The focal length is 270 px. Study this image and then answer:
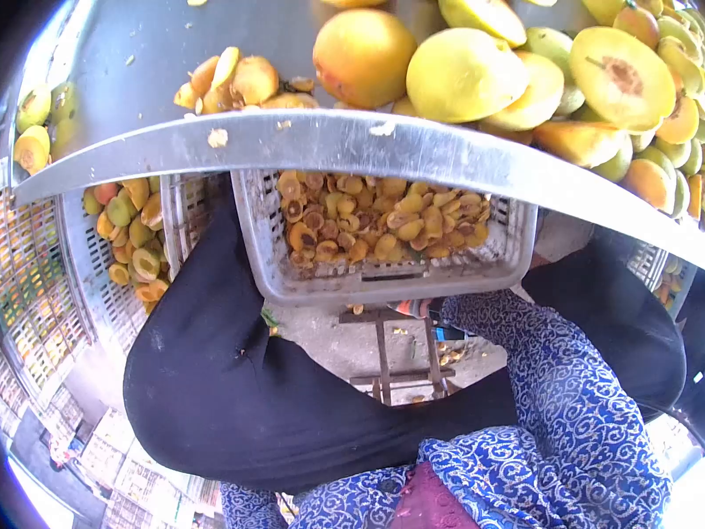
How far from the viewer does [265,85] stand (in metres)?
0.119

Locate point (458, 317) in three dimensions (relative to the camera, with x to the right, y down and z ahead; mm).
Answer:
(161, 81, 387)

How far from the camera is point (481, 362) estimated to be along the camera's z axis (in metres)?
0.714

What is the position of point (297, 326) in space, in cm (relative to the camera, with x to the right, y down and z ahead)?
(-14.6, 16.1, 69.2)

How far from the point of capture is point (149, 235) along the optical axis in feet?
1.223

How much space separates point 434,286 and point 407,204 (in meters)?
0.113

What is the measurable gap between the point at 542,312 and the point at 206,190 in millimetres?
534

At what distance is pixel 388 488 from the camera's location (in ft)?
0.561

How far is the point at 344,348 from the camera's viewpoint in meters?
0.718

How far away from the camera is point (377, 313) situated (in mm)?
643

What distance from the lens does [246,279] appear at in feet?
1.078

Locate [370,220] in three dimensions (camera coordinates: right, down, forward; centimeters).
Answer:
(2.4, -6.3, 38.1)

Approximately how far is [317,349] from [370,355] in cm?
14.7

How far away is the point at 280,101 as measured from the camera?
122mm

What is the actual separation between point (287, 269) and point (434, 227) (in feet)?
0.717

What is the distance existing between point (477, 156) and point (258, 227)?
0.890 feet

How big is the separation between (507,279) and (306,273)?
280mm

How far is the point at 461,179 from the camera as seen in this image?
0.344 ft
